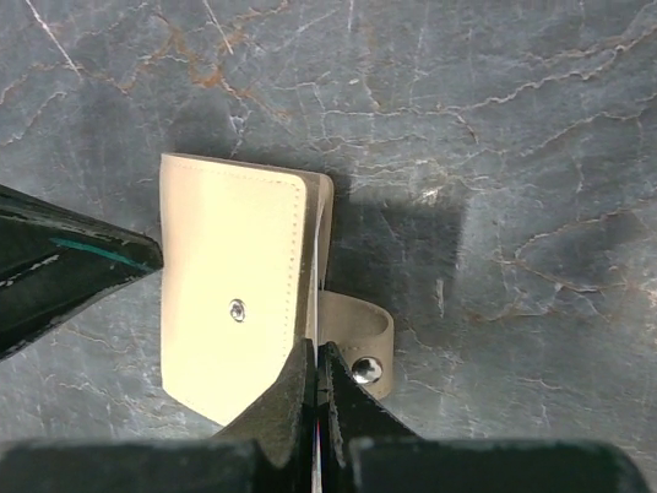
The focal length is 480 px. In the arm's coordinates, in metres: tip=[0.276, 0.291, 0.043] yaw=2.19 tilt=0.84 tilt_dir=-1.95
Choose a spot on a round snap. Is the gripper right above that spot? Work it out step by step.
Round snap: pixel (367, 370)
Spot straight below the gripper: (339, 340)
Offset right in the picture: about 0.010 m
Offset up in the picture: about -0.010 m
Picture right, in the arm's axes = (cos(yaw), sin(yaw)) = (cos(2.19), sin(2.19)) = (-0.580, 0.814)
Picture up, in the arm's axes = (-sin(yaw), cos(yaw)) = (-0.814, -0.580)
Move = offset right * picture right + offset up * picture up = 0.010 * (-0.580, 0.814) + (-0.010) * (-0.814, -0.580) = (0.002, 0.014) m
Target = tip + move = (0.276, 0.291) + (0.002, 0.014) = (0.278, 0.305) m
Distance to move = sqrt(0.002^2 + 0.014^2) = 0.014 m
Lined up (within 0.02 m)? 0.014 < 0.02, so yes
